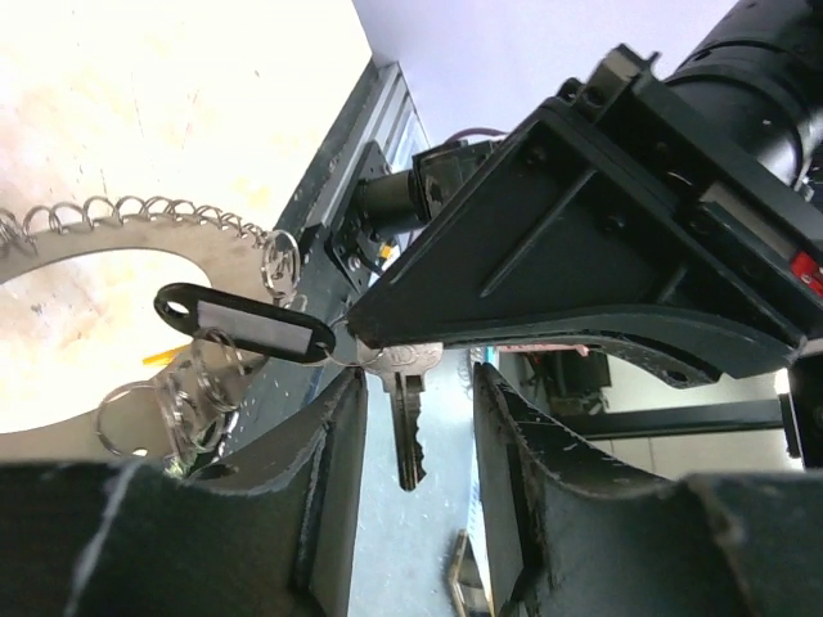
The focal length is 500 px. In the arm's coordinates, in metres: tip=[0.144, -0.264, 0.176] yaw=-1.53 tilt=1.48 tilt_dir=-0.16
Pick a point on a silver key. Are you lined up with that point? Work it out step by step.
Silver key: at (401, 366)
Going straight down, the gripper lands at: (62, 431)
Error right in the picture ≈ -0.010 m, ignoring height (the point only appears right of the landing spot because of the viewpoint)
Error up in the picture ≈ -0.001 m
Picture right, in the arm's axes = (cos(yaw), sin(yaw)) = (cos(-1.53), sin(-1.53)) = (0.041, -0.999)
Picture up, in the arm's axes = (-sin(yaw), cos(yaw)) = (0.999, 0.041)
Move = error right × picture right + error up × picture up = -0.010 × (0.041, -0.999) + (-0.001) × (0.999, 0.041) = (-0.001, 0.010) m
Target = tip + move = (0.144, -0.264) + (-0.001, 0.010) = (0.143, -0.254) m
Length of the move = √((-0.001)² + 0.010²) = 0.010 m
Lined up (within 0.02 m)? 0.010 < 0.02, so yes
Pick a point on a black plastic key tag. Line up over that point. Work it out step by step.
Black plastic key tag: at (264, 328)
Going straight down, the gripper lands at: (62, 431)
Error right in the picture ≈ -0.038 m, ignoring height (the point only appears right of the landing spot because of the viewpoint)
Error up in the picture ≈ 0.005 m
Picture right, in the arm's axes = (cos(yaw), sin(yaw)) = (cos(-1.53), sin(-1.53)) = (0.041, -0.999)
Picture up, in the arm's axes = (-sin(yaw), cos(yaw)) = (0.999, 0.041)
Move = error right × picture right + error up × picture up = -0.038 × (0.041, -0.999) + 0.005 × (0.999, 0.041) = (0.003, 0.038) m
Target = tip + move = (0.144, -0.264) + (0.003, 0.038) = (0.147, -0.226) m
Length of the move = √(0.003² + 0.038²) = 0.038 m
Lined up to begin with (within 0.02 m)? 0.038 ≥ 0.02, so no
